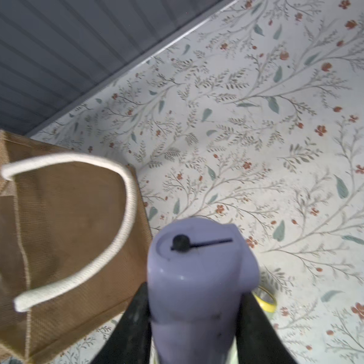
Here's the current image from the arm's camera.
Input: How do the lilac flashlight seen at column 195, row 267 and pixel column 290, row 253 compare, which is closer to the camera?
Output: The lilac flashlight seen at column 195, row 267
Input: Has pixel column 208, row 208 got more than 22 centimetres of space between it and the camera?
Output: Yes
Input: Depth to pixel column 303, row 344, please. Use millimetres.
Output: 289 millimetres
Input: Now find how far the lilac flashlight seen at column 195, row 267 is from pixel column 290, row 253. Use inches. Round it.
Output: 12 inches
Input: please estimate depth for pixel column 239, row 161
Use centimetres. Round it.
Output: 37 centimetres
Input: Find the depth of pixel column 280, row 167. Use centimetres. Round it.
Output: 34 centimetres
